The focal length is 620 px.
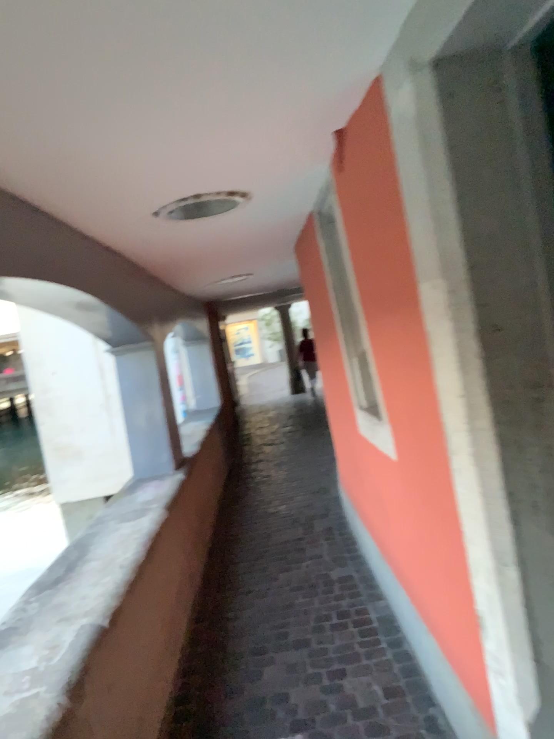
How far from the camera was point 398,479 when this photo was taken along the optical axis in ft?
7.41

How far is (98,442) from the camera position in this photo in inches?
156

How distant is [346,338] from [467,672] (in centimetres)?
173

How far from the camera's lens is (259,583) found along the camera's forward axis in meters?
3.46

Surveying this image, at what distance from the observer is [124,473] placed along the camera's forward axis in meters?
4.09

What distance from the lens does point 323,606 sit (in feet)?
10.0

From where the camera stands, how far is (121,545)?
8.65 ft

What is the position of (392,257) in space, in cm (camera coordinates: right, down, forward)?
(32, -29, 172)

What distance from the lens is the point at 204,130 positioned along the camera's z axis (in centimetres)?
167

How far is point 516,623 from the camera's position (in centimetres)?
140

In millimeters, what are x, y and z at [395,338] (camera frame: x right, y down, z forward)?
(378, -75, 1966)

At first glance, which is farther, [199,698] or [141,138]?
[199,698]

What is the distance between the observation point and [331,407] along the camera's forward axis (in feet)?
11.5

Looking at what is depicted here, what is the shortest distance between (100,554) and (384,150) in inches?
75.9

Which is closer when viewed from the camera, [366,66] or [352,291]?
[366,66]

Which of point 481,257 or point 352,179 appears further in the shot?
point 352,179

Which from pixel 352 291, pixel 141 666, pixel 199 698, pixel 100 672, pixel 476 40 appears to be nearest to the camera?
pixel 476 40

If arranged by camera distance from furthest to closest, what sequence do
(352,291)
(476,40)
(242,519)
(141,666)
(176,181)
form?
1. (242,519)
2. (352,291)
3. (141,666)
4. (176,181)
5. (476,40)

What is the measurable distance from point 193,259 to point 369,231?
2444 millimetres

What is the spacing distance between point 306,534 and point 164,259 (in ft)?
6.58

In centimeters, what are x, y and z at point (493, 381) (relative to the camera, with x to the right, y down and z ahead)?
(48, 4, 137)

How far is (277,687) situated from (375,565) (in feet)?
2.46

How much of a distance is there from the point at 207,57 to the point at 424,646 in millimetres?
1956
